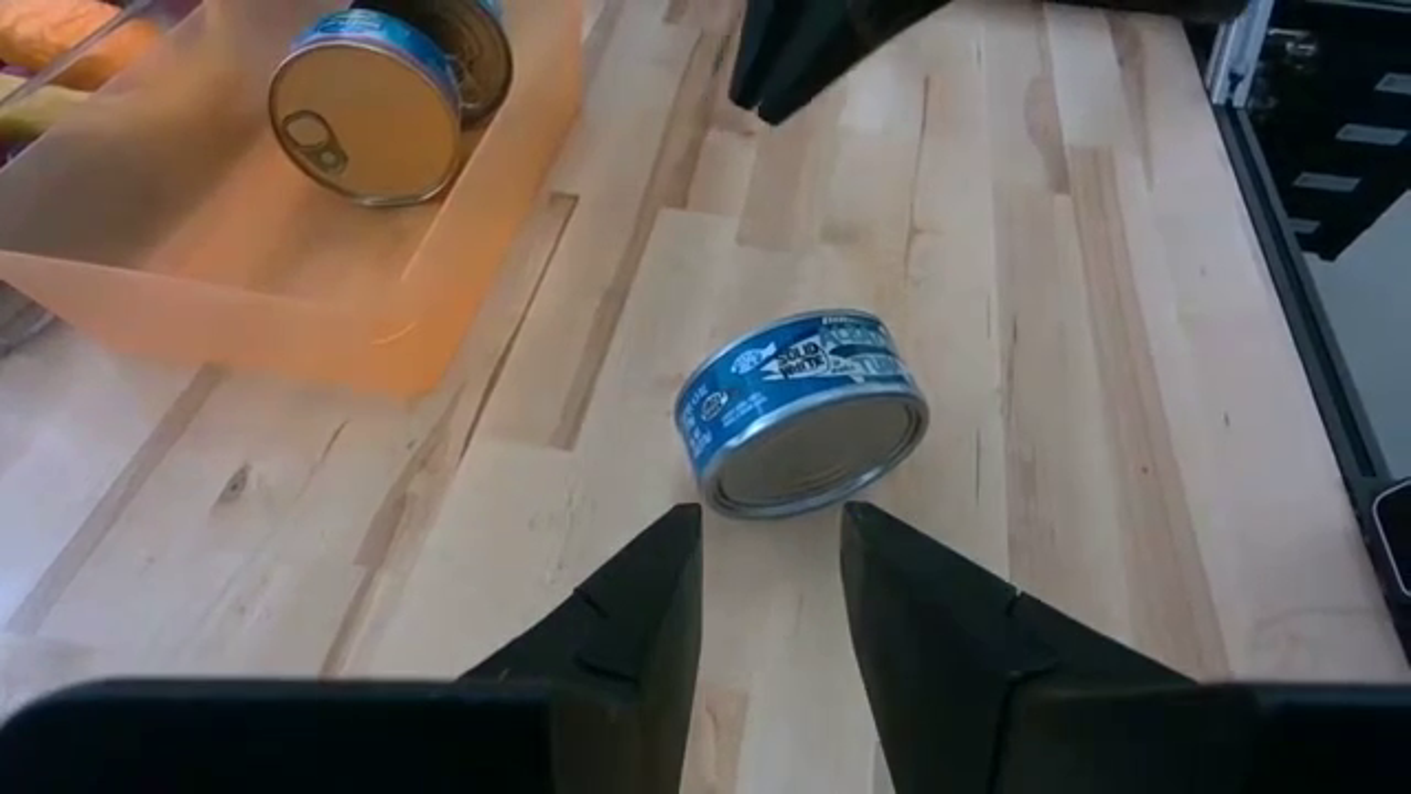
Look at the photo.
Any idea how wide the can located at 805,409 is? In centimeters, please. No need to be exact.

7 centimeters.

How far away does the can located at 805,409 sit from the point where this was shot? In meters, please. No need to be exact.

0.21 meters.

